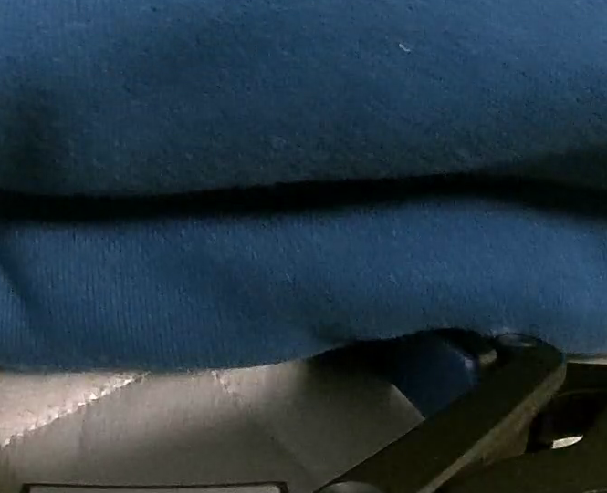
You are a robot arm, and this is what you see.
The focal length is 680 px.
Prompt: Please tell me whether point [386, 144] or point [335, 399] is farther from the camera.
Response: The more distant is point [335, 399].

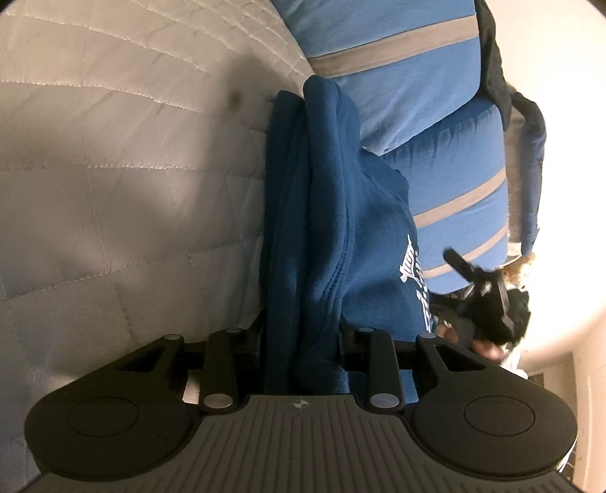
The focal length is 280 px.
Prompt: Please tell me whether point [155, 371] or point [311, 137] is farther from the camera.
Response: The more distant is point [311, 137].

